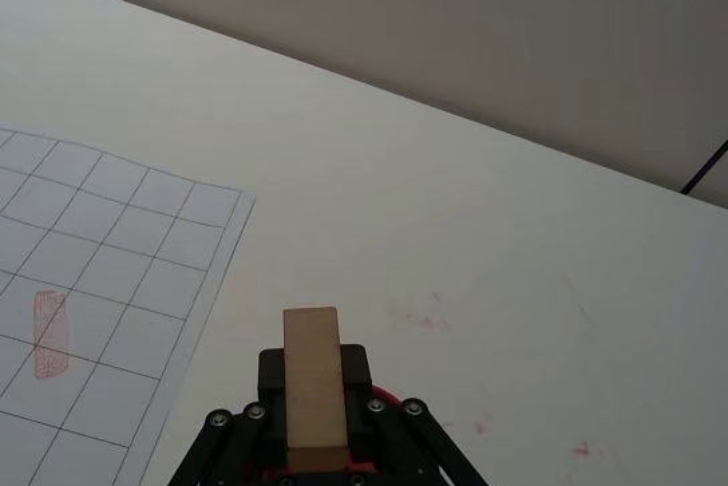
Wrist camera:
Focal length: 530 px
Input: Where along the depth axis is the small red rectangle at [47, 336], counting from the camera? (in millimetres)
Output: Its depth is about 221 mm.
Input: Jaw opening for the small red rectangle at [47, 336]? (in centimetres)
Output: Roughly 1.4 cm.
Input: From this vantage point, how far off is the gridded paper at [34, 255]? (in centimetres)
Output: I'd say 24.3 cm.
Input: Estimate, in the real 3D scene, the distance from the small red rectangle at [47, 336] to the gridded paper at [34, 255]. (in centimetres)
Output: About 4.4 cm apart.
